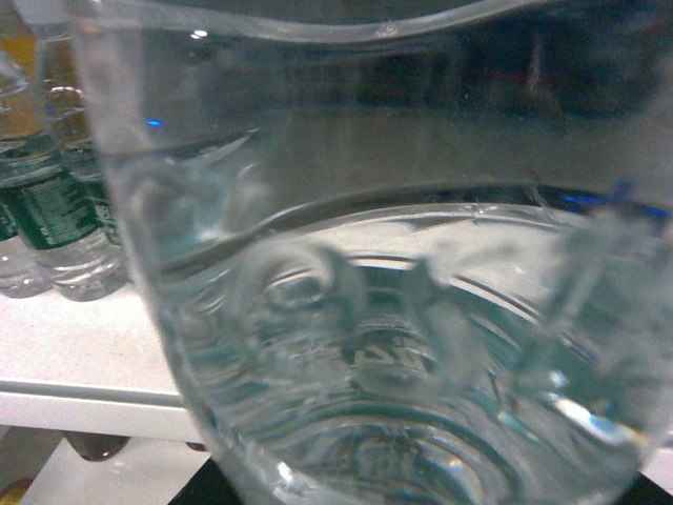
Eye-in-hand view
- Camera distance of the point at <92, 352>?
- It's roughly 31.6cm from the lens.
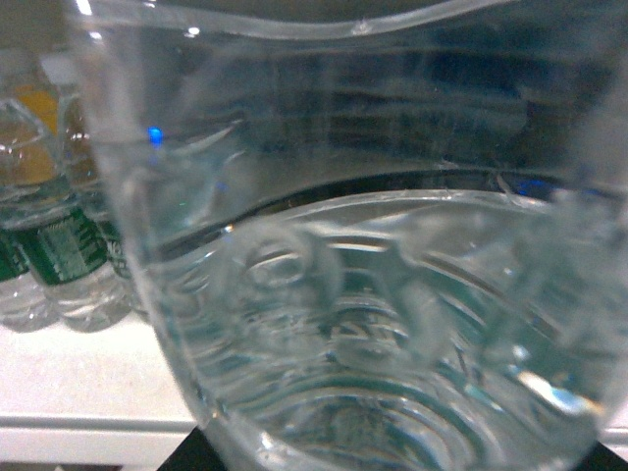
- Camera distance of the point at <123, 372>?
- It's roughly 31.0cm from the lens.
